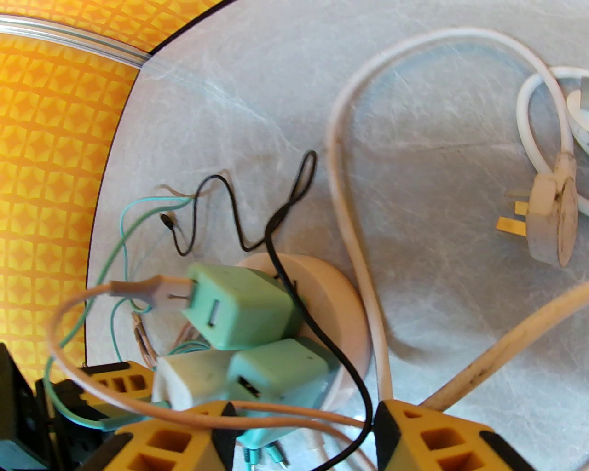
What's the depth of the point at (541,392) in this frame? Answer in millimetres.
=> Approximately 96 millimetres.
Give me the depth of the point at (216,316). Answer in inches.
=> Approximately 5.1 inches.
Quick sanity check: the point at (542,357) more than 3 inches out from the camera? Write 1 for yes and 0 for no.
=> 1
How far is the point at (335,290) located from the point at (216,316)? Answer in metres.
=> Approximately 0.060 metres.
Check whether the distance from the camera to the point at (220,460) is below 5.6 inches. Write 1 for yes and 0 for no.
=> 1
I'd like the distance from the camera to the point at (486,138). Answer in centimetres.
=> Approximately 12.5 centimetres.
